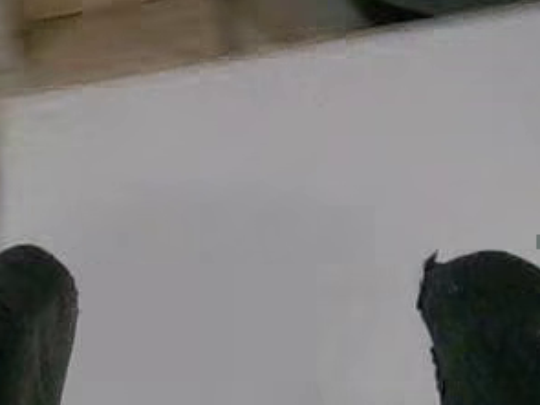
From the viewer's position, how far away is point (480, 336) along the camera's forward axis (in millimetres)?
83

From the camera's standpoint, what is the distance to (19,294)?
0.264 feet

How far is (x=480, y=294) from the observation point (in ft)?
0.283

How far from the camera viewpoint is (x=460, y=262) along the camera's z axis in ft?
0.316

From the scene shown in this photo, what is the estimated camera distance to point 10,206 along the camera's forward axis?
1.357 feet
